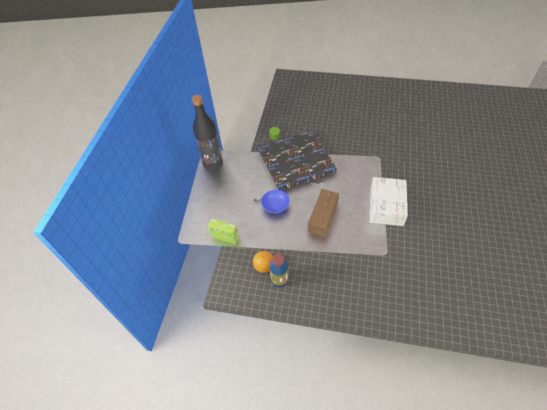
**Guess how far the box near 297,160 is from the lens. Say it as you would aloud.**
One hundred forty-seven centimetres

**How do the point at 511,344 and the block near 323,212 compare, which is closer to the camera?**
The point at 511,344

**Depth of the point at 383,204 from the viewer? Say it as you would aloud.**
One hundred twenty-nine centimetres

**what depth is the cylinder near 274,133 at
Say it as you would aloud.**
One hundred fifty-five centimetres

